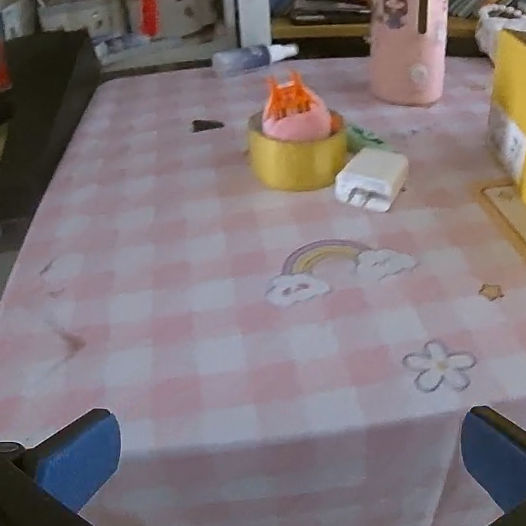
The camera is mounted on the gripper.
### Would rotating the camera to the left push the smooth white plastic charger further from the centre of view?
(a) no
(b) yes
b

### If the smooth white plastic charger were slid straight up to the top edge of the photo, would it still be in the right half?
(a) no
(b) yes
b

